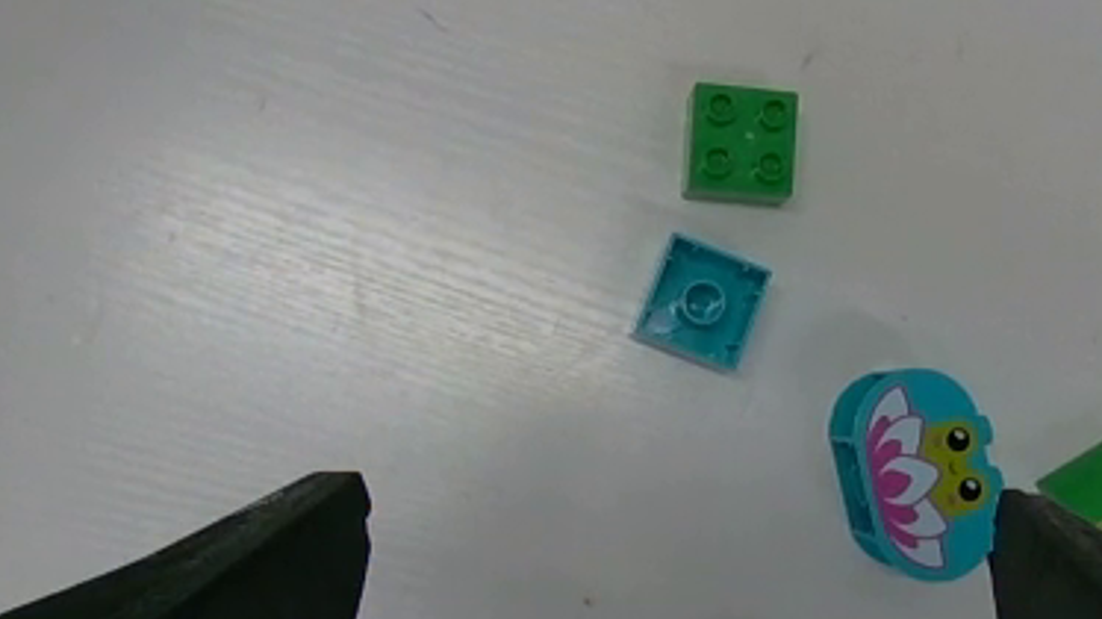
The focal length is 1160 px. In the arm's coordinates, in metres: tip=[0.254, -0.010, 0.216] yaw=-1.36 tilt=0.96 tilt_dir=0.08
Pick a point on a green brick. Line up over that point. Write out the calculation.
Green brick: pixel (741, 131)
Where the gripper would land: (587, 475)
Offset right in the image: about 0.042 m
Offset up in the image: about 0.102 m
Image right, in the arm's axes = (cos(yaw), sin(yaw)) = (cos(-1.36), sin(-1.36)) = (0.209, -0.978)
Image up, in the arm's axes = (-sin(yaw), cos(yaw)) = (0.978, 0.209)
Move = offset right * image right + offset up * image up = 0.042 * (0.209, -0.978) + 0.102 * (0.978, 0.209) = (0.109, -0.020) m
New position = tip + move = (0.254, -0.010) + (0.109, -0.020) = (0.363, -0.030) m
Distance to move = sqrt(0.109^2 + (-0.020)^2) = 0.111 m
Lined up to begin with (within 0.02 m)? 0.111 >= 0.02, so no
